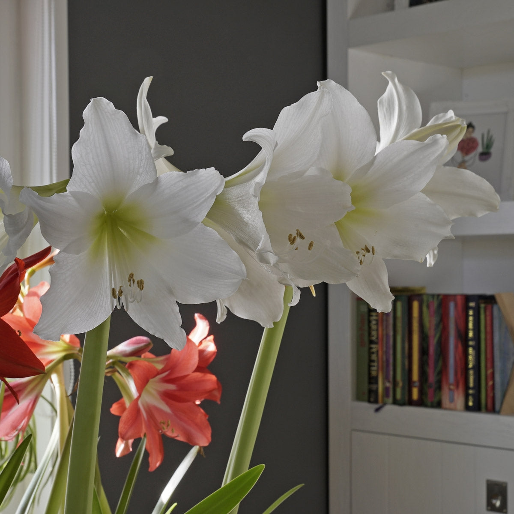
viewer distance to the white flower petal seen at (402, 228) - 22.3 inches
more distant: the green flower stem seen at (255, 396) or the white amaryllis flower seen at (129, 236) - the green flower stem
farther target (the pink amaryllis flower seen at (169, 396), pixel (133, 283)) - the pink amaryllis flower seen at (169, 396)
